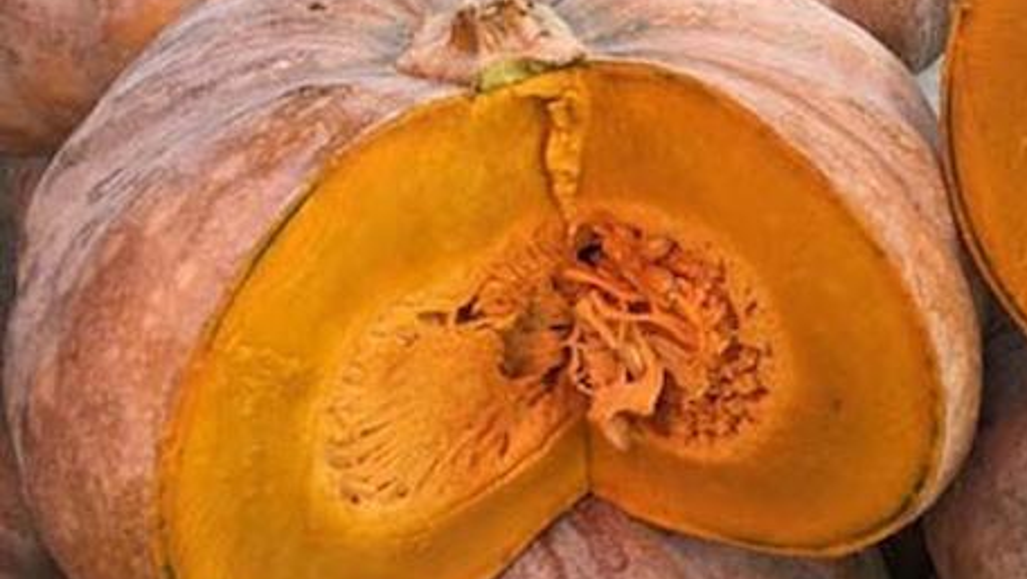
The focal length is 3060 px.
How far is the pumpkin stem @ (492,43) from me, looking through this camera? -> roughly 116.8 centimetres
